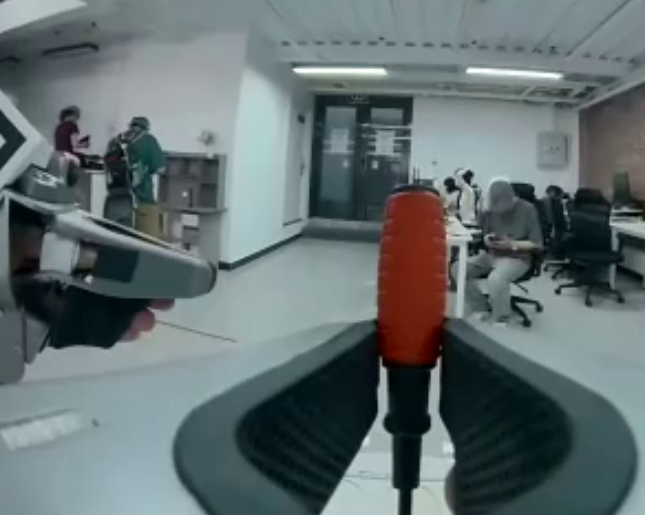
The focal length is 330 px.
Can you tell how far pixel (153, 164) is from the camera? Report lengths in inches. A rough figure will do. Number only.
116
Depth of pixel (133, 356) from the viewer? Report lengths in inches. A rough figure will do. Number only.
84
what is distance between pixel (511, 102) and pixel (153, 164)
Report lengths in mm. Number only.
4649
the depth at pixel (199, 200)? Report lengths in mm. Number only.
3865
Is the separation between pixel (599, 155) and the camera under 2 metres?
no
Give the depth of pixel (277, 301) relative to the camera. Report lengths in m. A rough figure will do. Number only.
3.17
